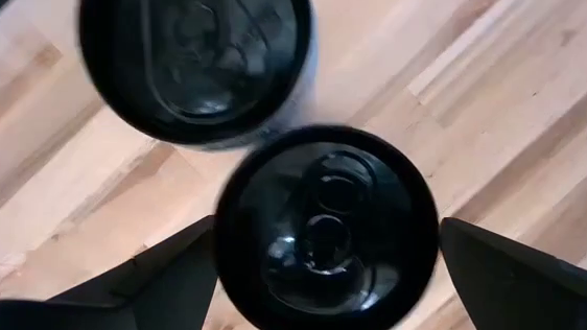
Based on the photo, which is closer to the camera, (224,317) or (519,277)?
(519,277)

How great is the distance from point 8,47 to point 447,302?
0.355 metres

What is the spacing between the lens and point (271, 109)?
81mm

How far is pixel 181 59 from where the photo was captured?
8.2 centimetres

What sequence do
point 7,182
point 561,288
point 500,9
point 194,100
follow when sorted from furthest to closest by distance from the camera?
point 7,182, point 500,9, point 194,100, point 561,288

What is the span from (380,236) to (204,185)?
0.178 meters

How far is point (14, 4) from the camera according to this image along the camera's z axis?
24.1 cm

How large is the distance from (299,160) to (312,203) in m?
0.011

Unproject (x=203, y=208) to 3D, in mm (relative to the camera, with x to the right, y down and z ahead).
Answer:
(-63, 31, 241)

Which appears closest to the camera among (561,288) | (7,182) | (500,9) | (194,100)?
(561,288)

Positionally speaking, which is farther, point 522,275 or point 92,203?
point 92,203

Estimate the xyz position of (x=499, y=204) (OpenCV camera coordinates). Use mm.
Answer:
(145, 27, 229)

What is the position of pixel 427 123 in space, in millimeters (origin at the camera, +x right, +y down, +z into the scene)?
(93, -28, 230)

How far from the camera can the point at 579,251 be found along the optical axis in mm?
227

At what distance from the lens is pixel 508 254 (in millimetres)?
75

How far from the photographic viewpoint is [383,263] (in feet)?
0.271

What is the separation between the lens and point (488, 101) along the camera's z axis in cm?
22.7

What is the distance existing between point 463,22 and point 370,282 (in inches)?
8.46

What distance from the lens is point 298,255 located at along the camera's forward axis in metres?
0.084

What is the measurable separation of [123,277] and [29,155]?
23.6 centimetres

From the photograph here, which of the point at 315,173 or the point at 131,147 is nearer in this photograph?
the point at 315,173

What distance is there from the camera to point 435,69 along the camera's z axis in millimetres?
228

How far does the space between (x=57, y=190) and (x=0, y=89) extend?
0.262 feet
